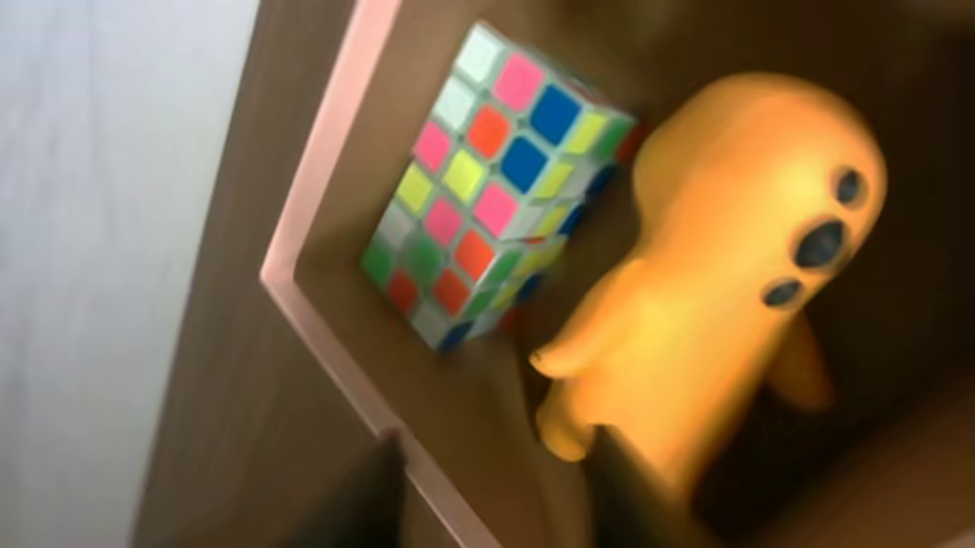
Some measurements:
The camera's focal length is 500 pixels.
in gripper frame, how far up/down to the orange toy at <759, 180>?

Up: 40 millimetres

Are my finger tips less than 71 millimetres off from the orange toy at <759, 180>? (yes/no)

No

